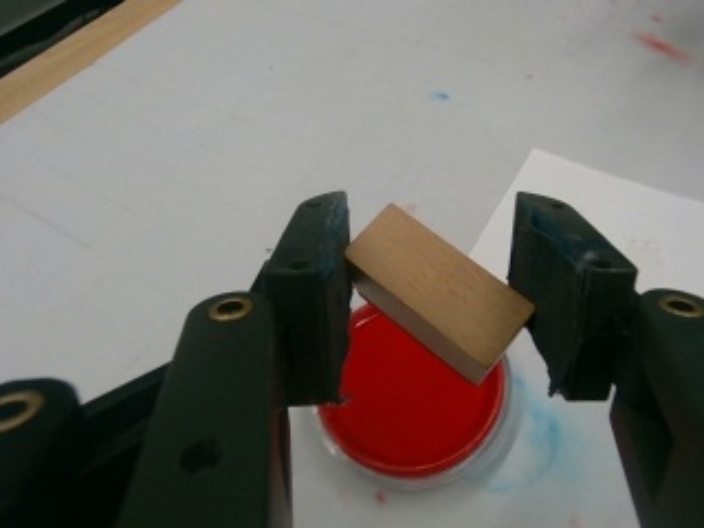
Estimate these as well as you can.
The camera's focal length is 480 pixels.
Tell me how wide the flat rectangular wooden block is. Measure in mm. A rough figure will do.
17mm
What is the maximum extent of the flat rectangular wooden block (mm)? A rough figure will do.
34mm
